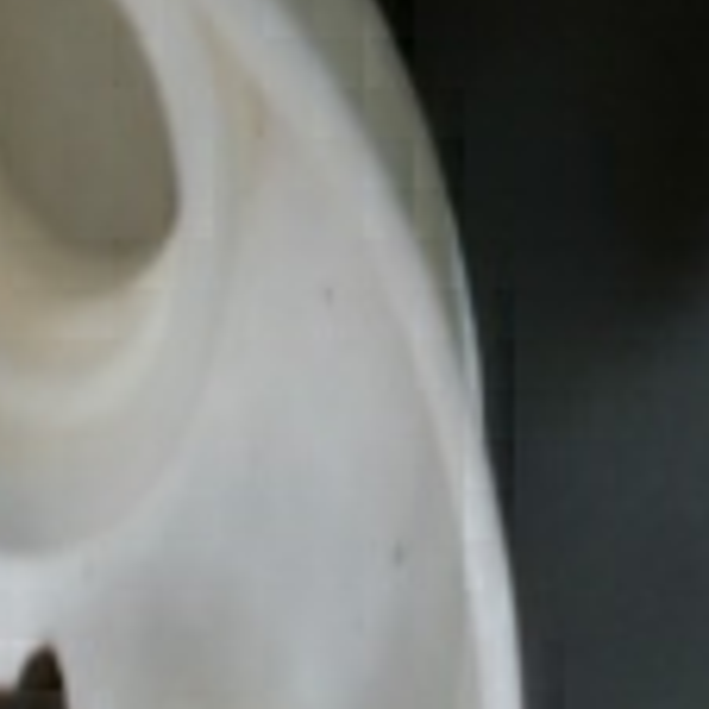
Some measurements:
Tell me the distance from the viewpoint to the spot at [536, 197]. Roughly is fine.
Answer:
The depth is 0.11 meters.
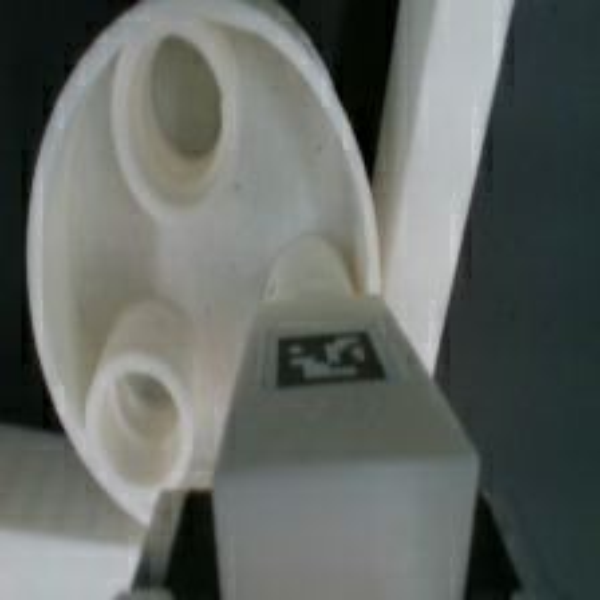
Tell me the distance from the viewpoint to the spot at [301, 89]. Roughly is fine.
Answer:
The depth is 0.13 meters.
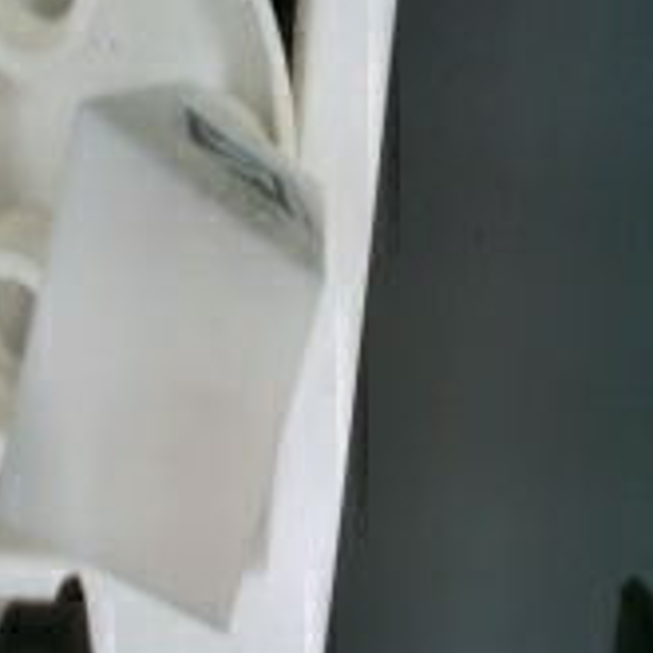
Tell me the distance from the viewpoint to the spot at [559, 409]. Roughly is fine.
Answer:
The depth is 0.23 meters.
